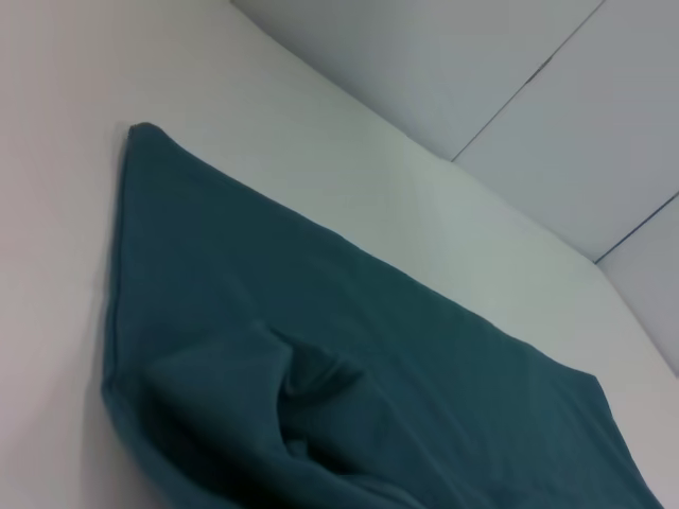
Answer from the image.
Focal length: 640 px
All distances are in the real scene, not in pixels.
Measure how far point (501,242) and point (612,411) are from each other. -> Approximately 264 mm
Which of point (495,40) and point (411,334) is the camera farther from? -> Point (495,40)
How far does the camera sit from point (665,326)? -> Approximately 1035 mm
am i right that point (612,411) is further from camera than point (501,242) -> No
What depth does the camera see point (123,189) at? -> Approximately 387 mm
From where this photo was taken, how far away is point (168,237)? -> Approximately 383 mm
